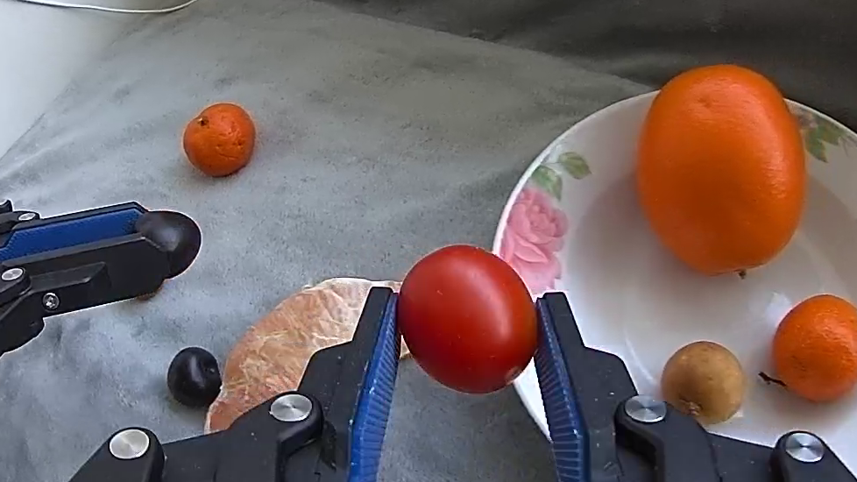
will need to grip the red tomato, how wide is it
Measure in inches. 1.1
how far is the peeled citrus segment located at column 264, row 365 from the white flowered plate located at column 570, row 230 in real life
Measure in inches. 4.9
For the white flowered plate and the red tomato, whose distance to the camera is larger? white flowered plate
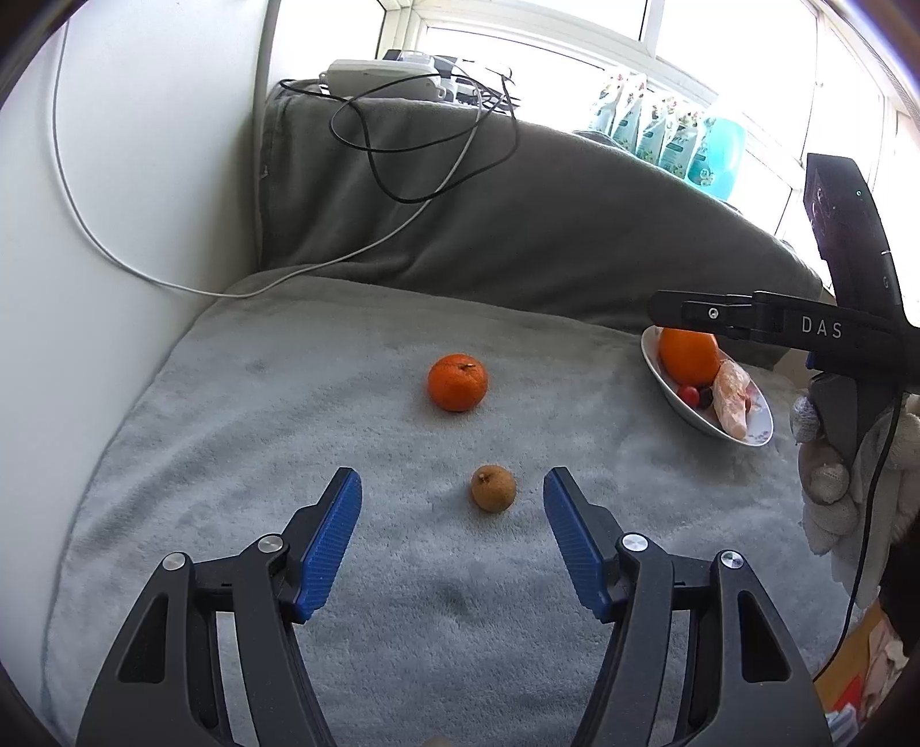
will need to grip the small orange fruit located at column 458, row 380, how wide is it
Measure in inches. 1.6
